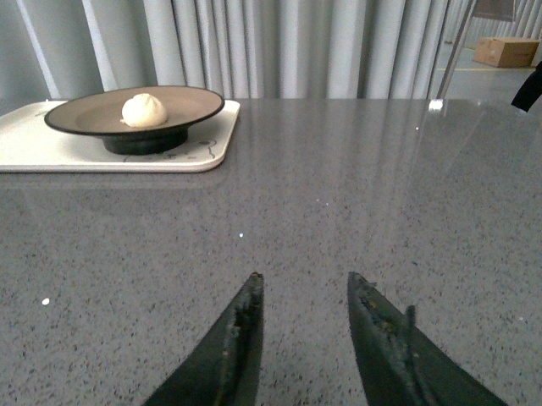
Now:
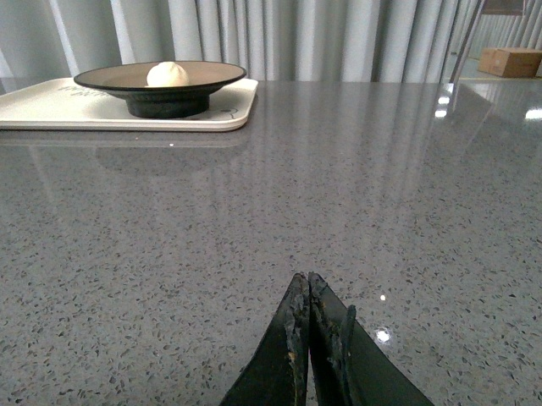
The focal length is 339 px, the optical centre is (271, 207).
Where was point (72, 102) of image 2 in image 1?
[47, 136]
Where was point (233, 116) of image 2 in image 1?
[211, 150]
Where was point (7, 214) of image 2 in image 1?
out of view
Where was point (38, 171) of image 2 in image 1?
[5, 231]
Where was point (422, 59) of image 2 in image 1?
[409, 72]
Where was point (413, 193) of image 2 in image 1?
[391, 252]
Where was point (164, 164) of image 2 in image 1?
[136, 218]
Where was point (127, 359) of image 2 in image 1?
out of view
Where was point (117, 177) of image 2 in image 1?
[86, 238]
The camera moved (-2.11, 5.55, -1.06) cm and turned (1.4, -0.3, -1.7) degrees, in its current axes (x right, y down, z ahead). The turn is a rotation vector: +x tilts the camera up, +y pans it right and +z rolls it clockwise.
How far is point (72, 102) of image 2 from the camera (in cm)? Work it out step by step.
Same point in image 1: (47, 136)
Lens distortion: small
With the camera's turn undone = (47, 136) rotated by (-1.4, 0.3, 1.7) degrees = (53, 138)
Shift in y = 138 - 102 = 36 px
Pixels from centre = 138 - 207 = -69 px
Depth = (focal length * move down - pixels from centre * move ahead) / shift = (339 * 5.55 - (-69) * (-1.06)) / 36 = (1881.45 - 73.14) / 36 = 1808.31 / 36 = 50.2 cm
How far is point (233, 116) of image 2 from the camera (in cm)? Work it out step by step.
Same point in image 1: (211, 150)
Lens distortion: small
With the camera's turn undone = (211, 150) rotated by (-1.4, 0.3, 1.7) degrees = (215, 157)
Shift in y = 157 - 116 = 41 px
Pixels from centre = 157 - 207 = -50 px
Depth = (focal length * move down - pixels from centre * move ahead) / shift = (339 * 5.55 - (-50) * (-1.06)) / 41 = (1881.45 - 53) / 41 = 1828.45 / 41 = 44.6 cm
